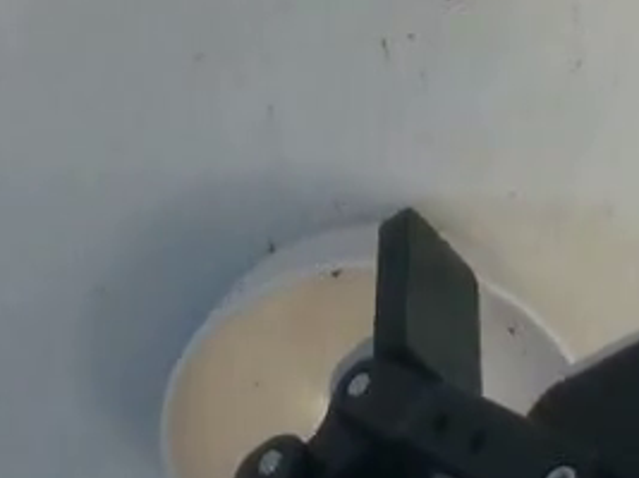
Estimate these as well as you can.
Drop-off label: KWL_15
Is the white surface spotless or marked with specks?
marked with dark specks
What's the range from the camera to the bowl located at (226,405) (m)? A rough figure will do.
About 0.43 metres.
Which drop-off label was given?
KWL_15
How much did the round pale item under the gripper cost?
can't tell from the photo
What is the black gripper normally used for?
It's used for grasping and moving objects.
